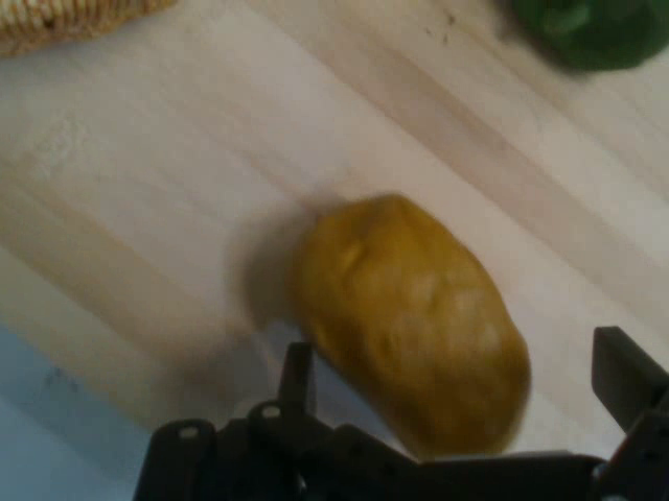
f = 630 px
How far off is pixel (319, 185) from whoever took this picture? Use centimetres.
21.6 centimeters or so.

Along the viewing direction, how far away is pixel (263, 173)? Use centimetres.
21.3 centimeters or so.

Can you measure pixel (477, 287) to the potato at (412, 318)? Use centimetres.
~2.3 centimeters

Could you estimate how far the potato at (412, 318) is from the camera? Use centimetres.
The depth is 17.6 centimeters.

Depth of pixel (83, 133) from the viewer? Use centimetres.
The camera is 20.2 centimeters from pixel (83, 133).

